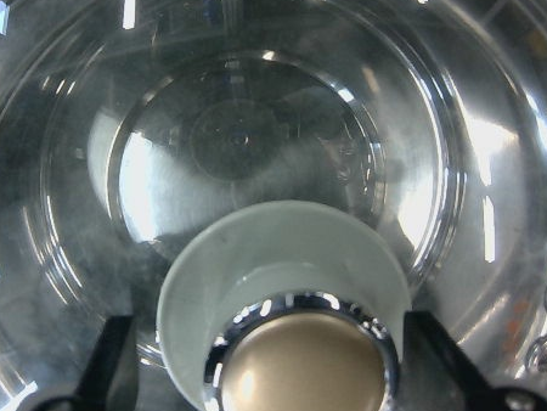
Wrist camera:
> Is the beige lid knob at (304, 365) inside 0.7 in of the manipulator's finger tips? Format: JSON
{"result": false}
